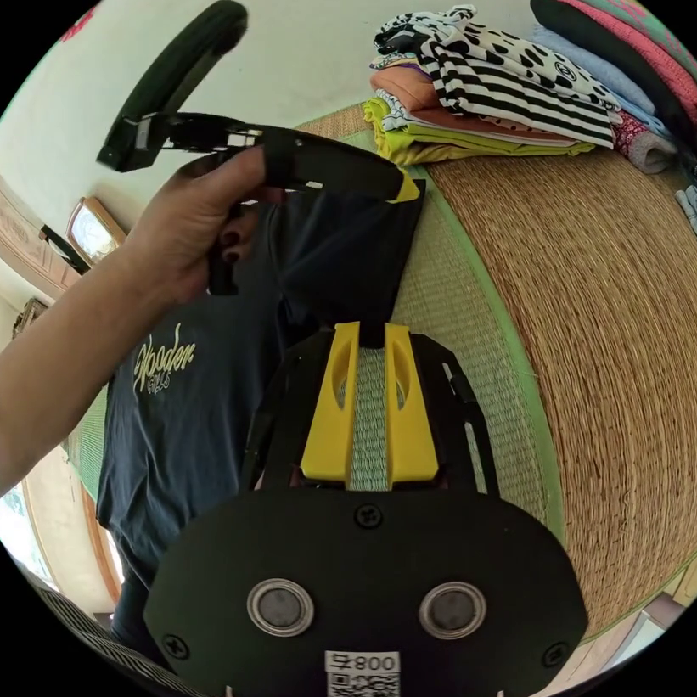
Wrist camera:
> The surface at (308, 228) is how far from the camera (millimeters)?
248mm.
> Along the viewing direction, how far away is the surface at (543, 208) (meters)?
0.164m.
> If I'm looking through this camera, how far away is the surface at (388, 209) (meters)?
0.216m.
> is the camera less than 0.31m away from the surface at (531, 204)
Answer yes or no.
Yes.
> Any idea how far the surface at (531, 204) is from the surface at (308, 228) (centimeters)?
24.7cm.
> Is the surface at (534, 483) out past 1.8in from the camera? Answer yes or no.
Yes.
